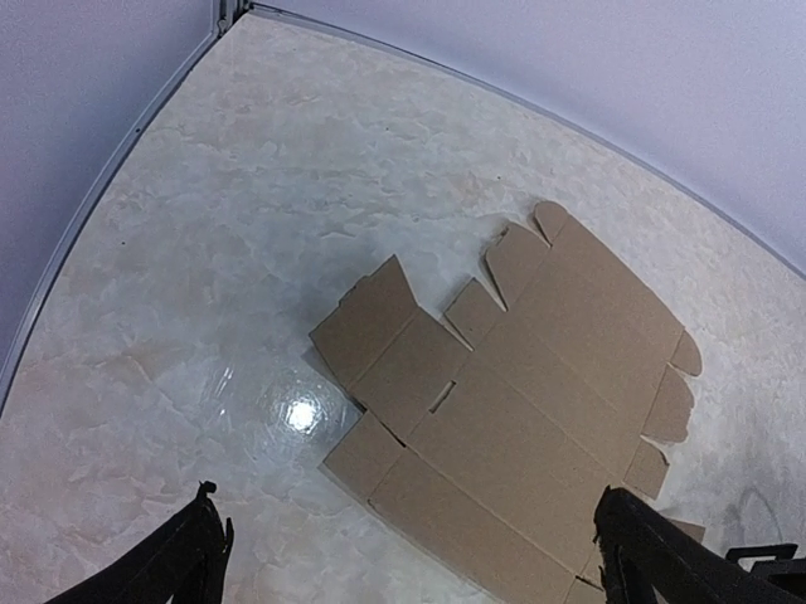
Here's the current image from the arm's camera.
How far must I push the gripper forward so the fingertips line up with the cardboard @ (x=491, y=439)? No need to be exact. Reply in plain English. For the fingertips to be even with the cardboard @ (x=491, y=439), the arm must advance 18 centimeters.
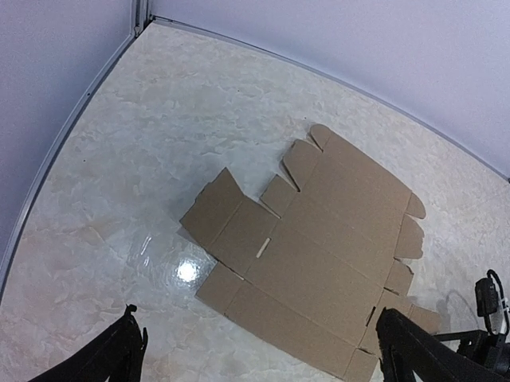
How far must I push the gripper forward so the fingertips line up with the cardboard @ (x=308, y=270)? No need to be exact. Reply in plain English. For the fingertips to be even with the cardboard @ (x=308, y=270), the arm must advance 20 centimeters.
